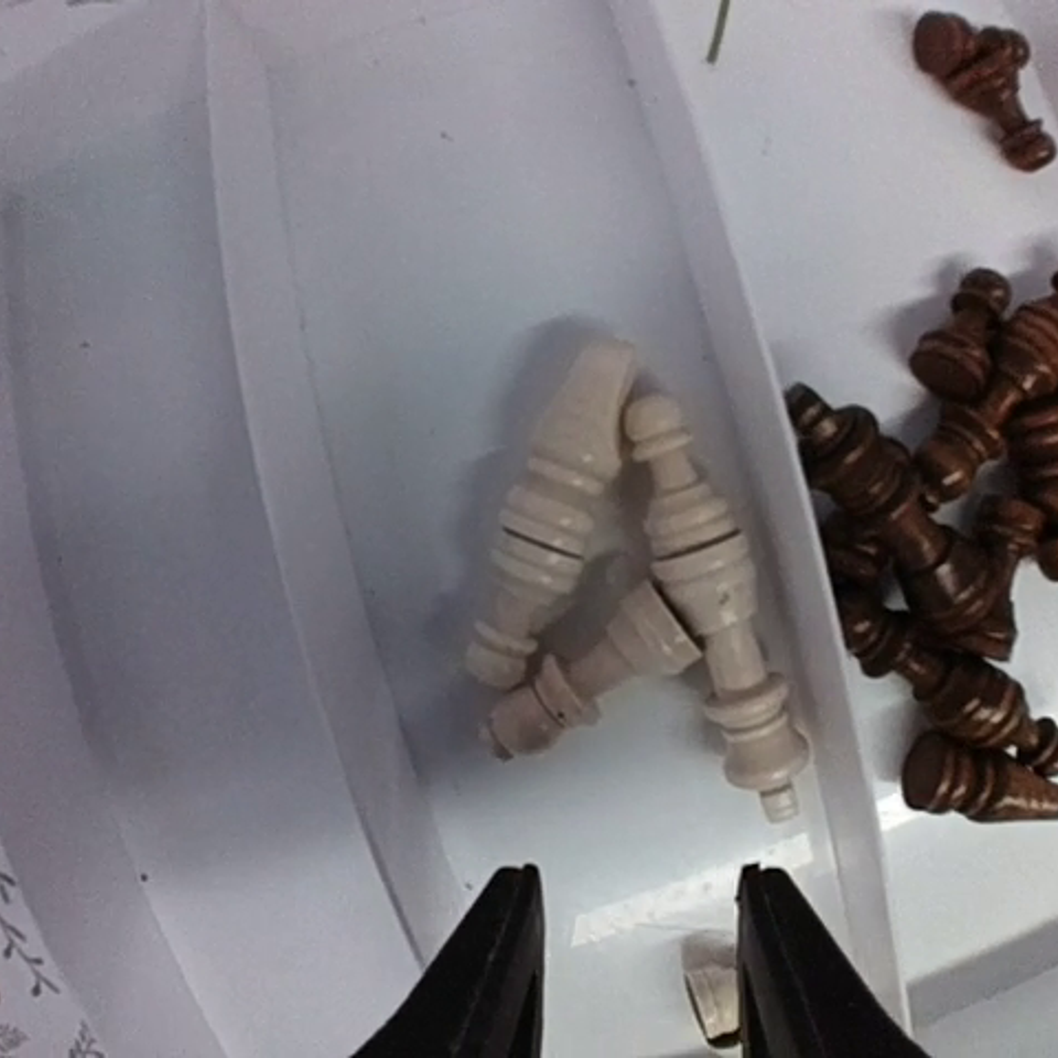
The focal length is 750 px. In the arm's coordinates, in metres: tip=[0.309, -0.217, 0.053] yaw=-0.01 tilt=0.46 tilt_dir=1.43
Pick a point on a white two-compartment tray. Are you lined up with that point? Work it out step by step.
White two-compartment tray: pixel (281, 258)
Where the gripper would land: (627, 785)
Offset right in the picture ~ -0.069 m
Offset up in the picture ~ 0.104 m
Picture right, in the arm's axes = (cos(yaw), sin(yaw)) = (cos(-0.01), sin(-0.01)) = (1.000, -0.010)
Picture up, in the arm's axes = (-sin(yaw), cos(yaw)) = (0.010, 1.000)
Move = offset right * picture right + offset up * picture up = -0.069 * (1.000, -0.010) + 0.104 * (0.010, 1.000) = (-0.068, 0.105) m
Goal = tip + move = (0.309, -0.217) + (-0.068, 0.105) = (0.241, -0.112) m
Distance to move = sqrt((-0.068)**2 + 0.105**2) = 0.125 m
Lined up (within 0.02 m)? 0.125 >= 0.02, so no
